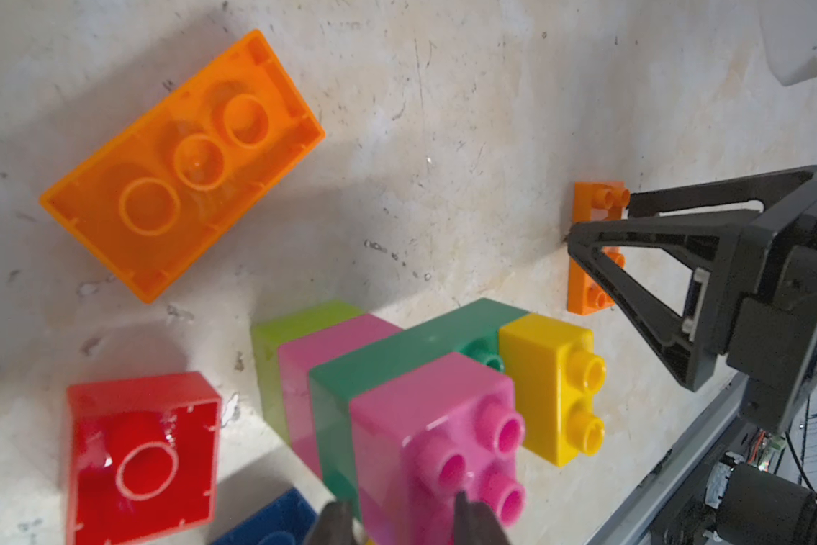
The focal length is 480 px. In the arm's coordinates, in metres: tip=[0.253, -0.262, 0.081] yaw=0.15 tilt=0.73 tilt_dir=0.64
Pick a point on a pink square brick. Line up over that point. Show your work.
Pink square brick: pixel (438, 428)
Spot straight below the gripper: (391, 516)
Offset right in the picture ≈ 0.006 m
Offset up in the picture ≈ 0.018 m
Picture right, in the arm's axes = (cos(yaw), sin(yaw)) = (cos(0.15), sin(0.15)) = (0.989, 0.149)
Picture up, in the arm's axes = (-sin(yaw), cos(yaw)) = (-0.149, 0.989)
Move = offset right × picture right + offset up × picture up = 0.006 × (0.989, 0.149) + 0.018 × (-0.149, 0.989) = (0.003, 0.019) m
New position = tip + move = (0.253, -0.262) + (0.003, 0.019) = (0.256, -0.243) m
Distance to move = √(0.003² + 0.019²) = 0.019 m
Lined up already (within 0.02 m)? 0.019 < 0.02, so yes
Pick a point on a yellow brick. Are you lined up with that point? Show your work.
Yellow brick: pixel (553, 365)
Spot straight below the gripper: (391, 516)
Offset right in the picture ≈ 0.045 m
Offset up in the picture ≈ 0.019 m
Picture right, in the arm's axes = (cos(yaw), sin(yaw)) = (cos(0.15), sin(0.15)) = (0.989, 0.149)
Picture up, in the arm's axes = (-sin(yaw), cos(yaw)) = (-0.149, 0.989)
Move = offset right × picture right + offset up × picture up = 0.045 × (0.989, 0.149) + 0.019 × (-0.149, 0.989) = (0.042, 0.025) m
New position = tip + move = (0.253, -0.262) + (0.042, 0.025) = (0.295, -0.237) m
Distance to move = √(0.042² + 0.025²) = 0.049 m
Lined up (within 0.02 m)? 0.049 ≥ 0.02, so no
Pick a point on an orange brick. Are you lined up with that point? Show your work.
Orange brick: pixel (169, 185)
Spot straight below the gripper: (391, 516)
Offset right in the picture ≈ -0.023 m
Offset up in the picture ≈ 0.059 m
Picture right, in the arm's axes = (cos(yaw), sin(yaw)) = (cos(0.15), sin(0.15)) = (0.989, 0.149)
Picture up, in the arm's axes = (-sin(yaw), cos(yaw)) = (-0.149, 0.989)
Move = offset right × picture right + offset up × picture up = -0.023 × (0.989, 0.149) + 0.059 × (-0.149, 0.989) = (-0.032, 0.055) m
New position = tip + move = (0.253, -0.262) + (-0.032, 0.055) = (0.221, -0.207) m
Distance to move = √((-0.032)² + 0.055²) = 0.064 m
Lined up (within 0.02 m)? 0.064 ≥ 0.02, so no
